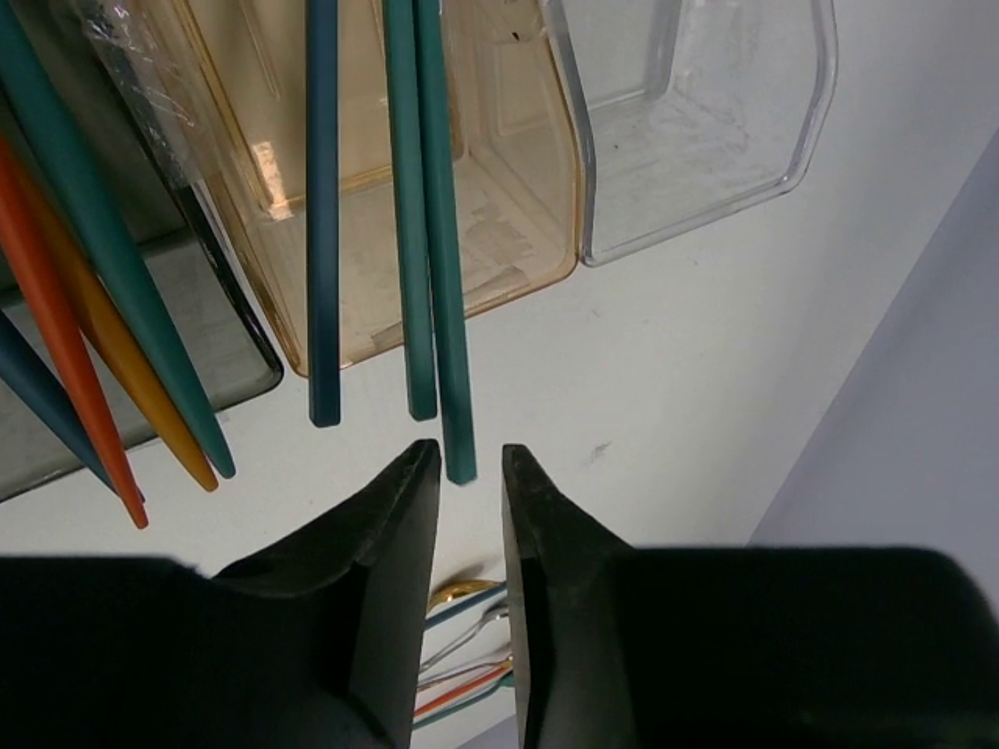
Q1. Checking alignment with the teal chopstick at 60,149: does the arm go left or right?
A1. Left

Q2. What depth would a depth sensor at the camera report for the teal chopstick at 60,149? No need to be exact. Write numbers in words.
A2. Eleven centimetres

